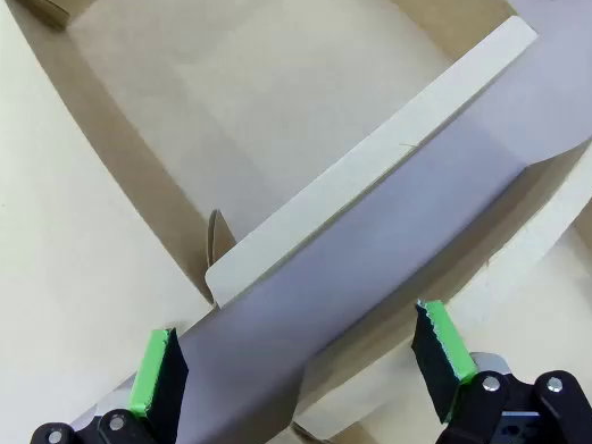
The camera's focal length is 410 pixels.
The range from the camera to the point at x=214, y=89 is 24.5 cm.
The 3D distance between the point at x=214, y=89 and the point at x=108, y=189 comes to 11.5 cm.
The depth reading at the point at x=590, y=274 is 22.2 cm.
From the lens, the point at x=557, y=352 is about 22.0 cm away.
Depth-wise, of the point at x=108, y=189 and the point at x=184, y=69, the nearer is the point at x=108, y=189.
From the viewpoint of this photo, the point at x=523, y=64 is 23.5 cm away.
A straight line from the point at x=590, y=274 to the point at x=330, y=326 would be 17.7 cm long.
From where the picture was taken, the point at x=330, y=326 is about 23.5 cm away.
